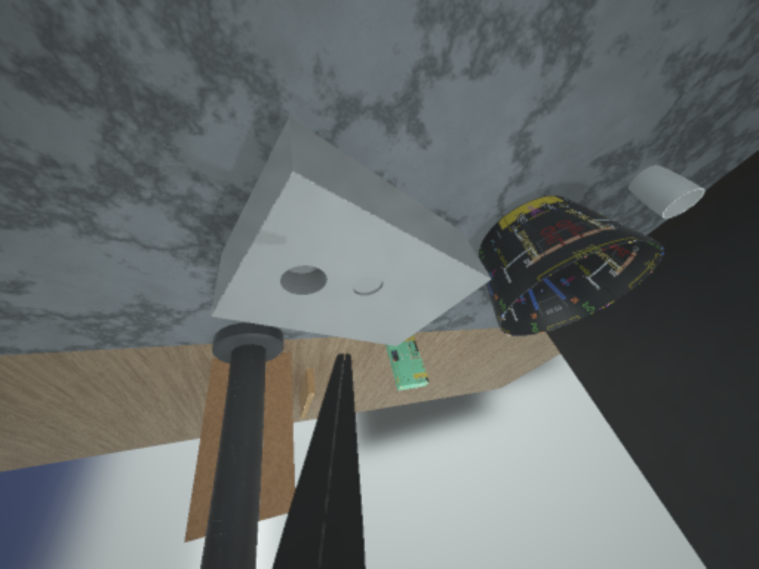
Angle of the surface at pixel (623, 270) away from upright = 11°
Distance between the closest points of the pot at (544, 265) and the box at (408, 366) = 14.2 cm
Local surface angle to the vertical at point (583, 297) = 12°
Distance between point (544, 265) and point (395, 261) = 13.8 cm
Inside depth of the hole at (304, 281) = 2.4 cm
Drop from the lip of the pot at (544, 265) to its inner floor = 9.5 cm
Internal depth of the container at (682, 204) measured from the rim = 4.7 cm
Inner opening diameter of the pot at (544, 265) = 15.9 cm
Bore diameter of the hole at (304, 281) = 3.5 cm
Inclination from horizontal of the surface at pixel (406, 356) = 90°
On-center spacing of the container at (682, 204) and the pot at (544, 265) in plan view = 13.9 cm
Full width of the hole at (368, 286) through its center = 2.6 cm
